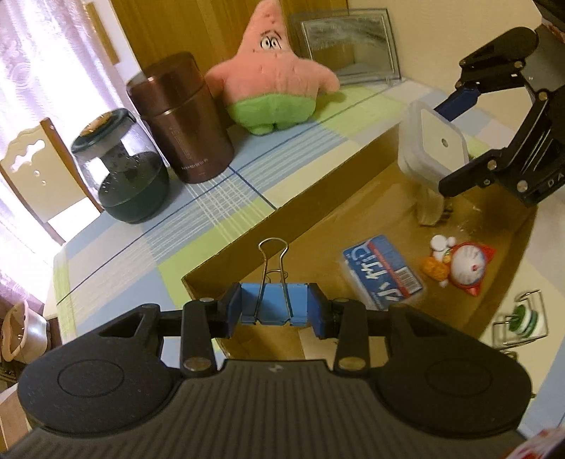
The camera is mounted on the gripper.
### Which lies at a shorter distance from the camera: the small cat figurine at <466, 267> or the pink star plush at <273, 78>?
small cat figurine

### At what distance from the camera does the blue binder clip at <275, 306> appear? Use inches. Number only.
5.7

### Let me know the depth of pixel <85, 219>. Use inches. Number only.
37.0

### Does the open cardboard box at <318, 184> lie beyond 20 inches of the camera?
no

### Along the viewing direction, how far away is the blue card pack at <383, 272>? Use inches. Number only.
8.8

